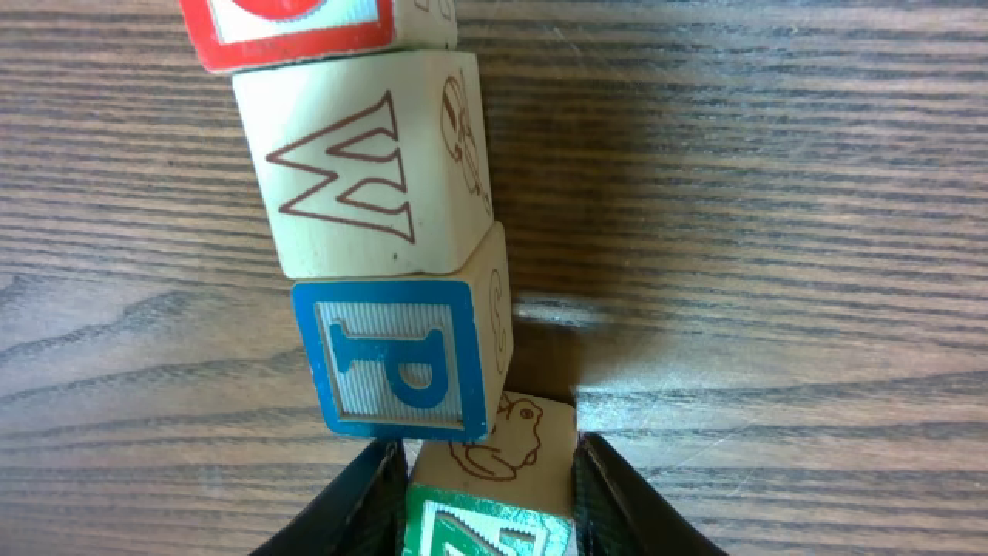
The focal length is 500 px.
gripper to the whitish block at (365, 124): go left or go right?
Left

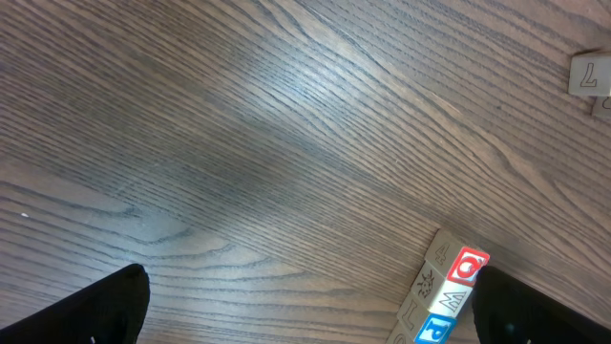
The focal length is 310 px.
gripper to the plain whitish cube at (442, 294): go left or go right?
Right

